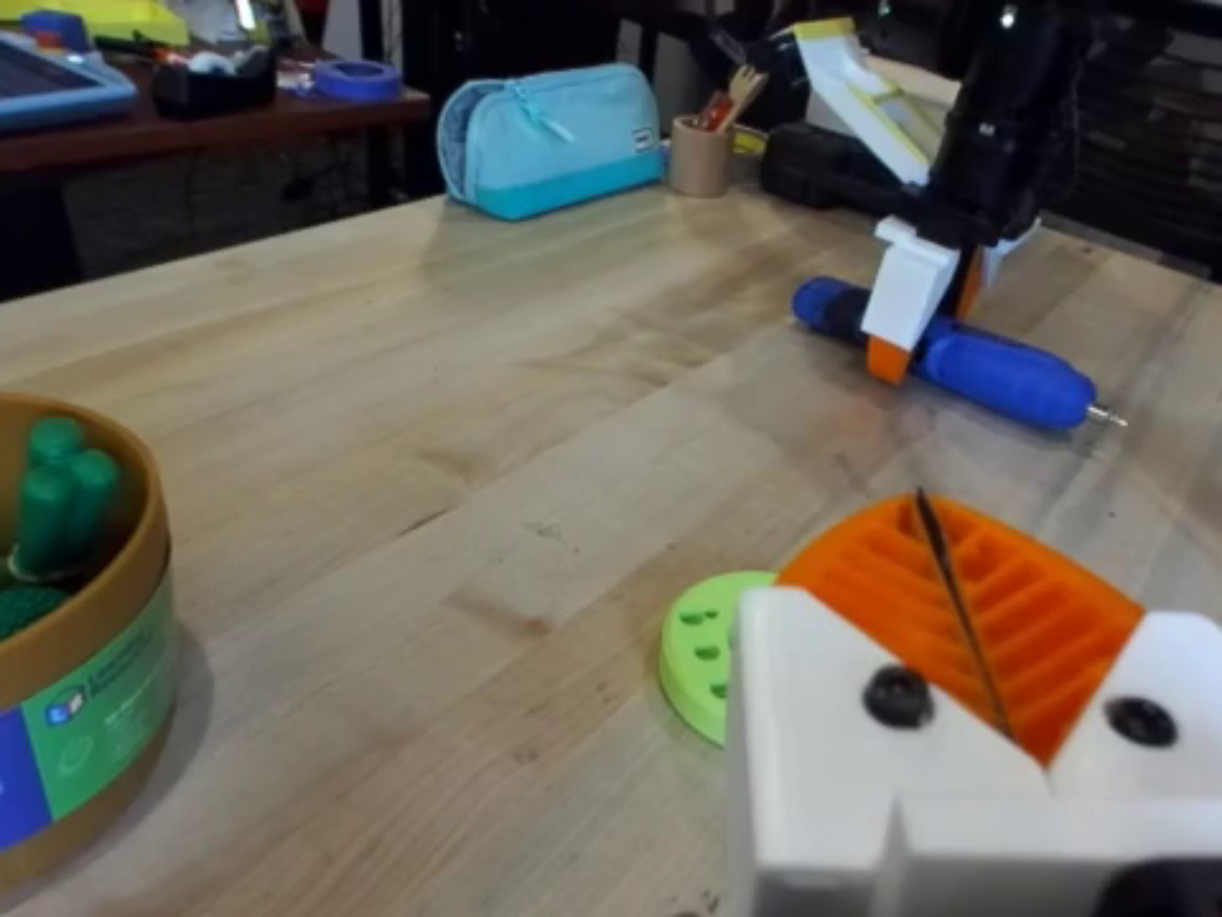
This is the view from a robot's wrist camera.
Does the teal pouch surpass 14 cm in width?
No.

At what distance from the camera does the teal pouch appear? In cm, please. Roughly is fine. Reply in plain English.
The depth of the teal pouch is 72 cm.

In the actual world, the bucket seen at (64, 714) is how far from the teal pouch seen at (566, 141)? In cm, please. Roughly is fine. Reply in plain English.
The direct distance between the bucket and the teal pouch works out to 57 cm.

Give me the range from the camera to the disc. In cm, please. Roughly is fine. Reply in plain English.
In camera coordinates, the disc has a depth of 35 cm.

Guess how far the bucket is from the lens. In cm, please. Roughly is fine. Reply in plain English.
Measured from the camera, the bucket is 25 cm away.

